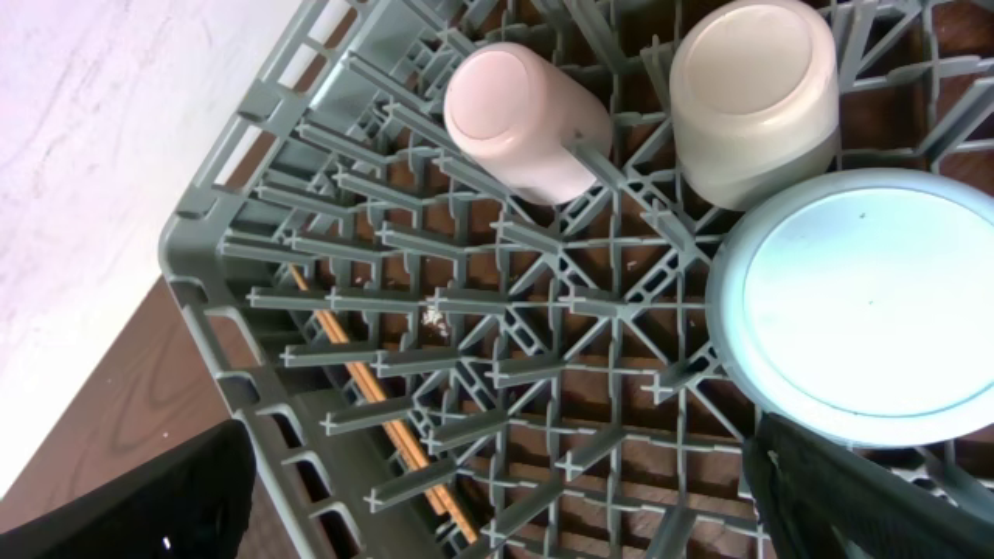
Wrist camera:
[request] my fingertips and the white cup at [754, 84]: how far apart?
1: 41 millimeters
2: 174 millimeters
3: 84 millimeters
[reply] 2
